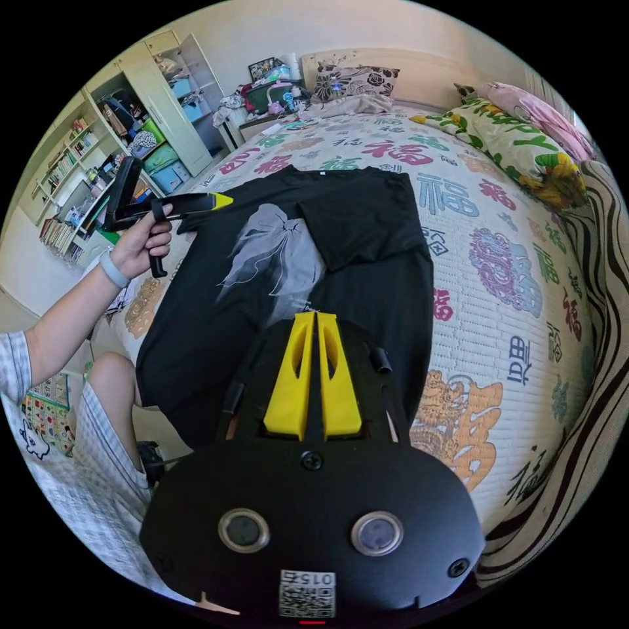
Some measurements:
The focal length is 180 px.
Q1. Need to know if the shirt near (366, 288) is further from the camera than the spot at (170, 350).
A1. nope

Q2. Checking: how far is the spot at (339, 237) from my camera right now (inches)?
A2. 9.7 in

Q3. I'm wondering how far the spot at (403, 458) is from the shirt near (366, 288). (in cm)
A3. 19.4 cm

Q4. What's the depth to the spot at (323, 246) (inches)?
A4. 9.8 in

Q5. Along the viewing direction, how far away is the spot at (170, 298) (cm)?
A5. 30.4 cm

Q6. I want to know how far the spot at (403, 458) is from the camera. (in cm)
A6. 4.3 cm

